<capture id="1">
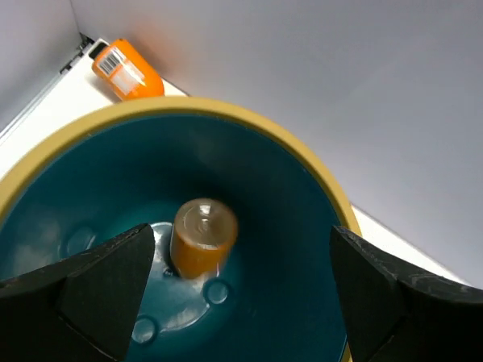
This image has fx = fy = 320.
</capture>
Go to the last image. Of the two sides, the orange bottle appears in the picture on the left.
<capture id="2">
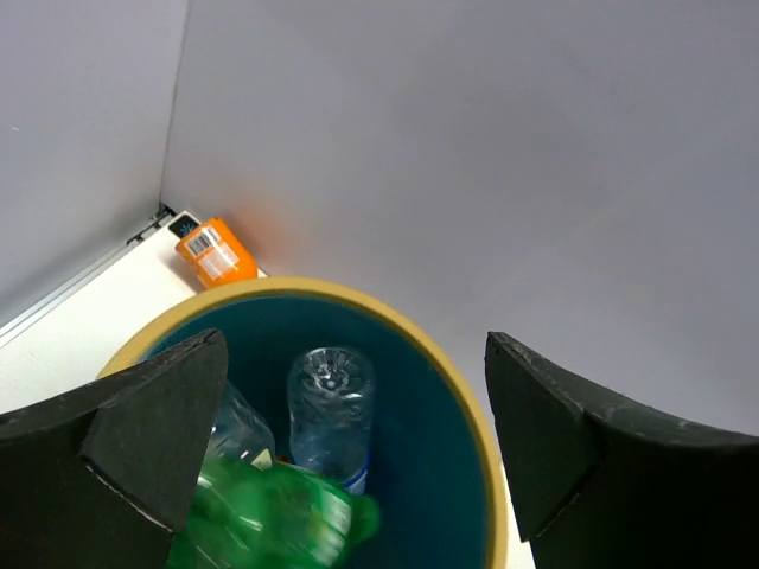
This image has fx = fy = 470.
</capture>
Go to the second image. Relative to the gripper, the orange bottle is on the left.
